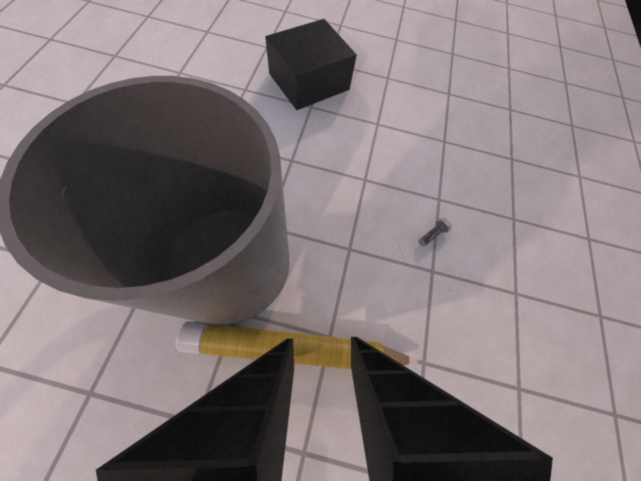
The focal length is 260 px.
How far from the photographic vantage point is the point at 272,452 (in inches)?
2.76

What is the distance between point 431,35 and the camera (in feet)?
0.875

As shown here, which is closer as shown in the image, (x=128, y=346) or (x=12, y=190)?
(x=12, y=190)

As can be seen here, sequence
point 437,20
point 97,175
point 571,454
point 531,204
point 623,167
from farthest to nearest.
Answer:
point 437,20
point 623,167
point 531,204
point 571,454
point 97,175

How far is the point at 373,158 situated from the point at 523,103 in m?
0.162

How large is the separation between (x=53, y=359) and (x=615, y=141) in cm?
44.2

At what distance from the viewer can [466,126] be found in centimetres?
22.5

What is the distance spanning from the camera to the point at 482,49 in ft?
0.870

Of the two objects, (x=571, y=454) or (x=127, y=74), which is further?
(x=127, y=74)

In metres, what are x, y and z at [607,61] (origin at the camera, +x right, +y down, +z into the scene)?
(0.301, -0.187, 0.275)

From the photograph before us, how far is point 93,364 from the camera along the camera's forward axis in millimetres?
140

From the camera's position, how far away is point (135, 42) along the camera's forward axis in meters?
0.228

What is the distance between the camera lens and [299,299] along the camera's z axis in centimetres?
16.1

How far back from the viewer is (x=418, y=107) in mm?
228

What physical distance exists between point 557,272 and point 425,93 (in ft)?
0.579

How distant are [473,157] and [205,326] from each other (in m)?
0.229

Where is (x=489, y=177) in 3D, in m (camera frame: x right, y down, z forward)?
(0.133, -0.049, 0.207)

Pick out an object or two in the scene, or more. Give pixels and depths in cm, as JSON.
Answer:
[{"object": "block", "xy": [310, 62], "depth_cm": 19.3}, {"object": "mug", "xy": [151, 200], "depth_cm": 12.9}, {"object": "bolt", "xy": [435, 232], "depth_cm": 17.7}, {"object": "marker", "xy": [265, 340], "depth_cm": 13.7}]
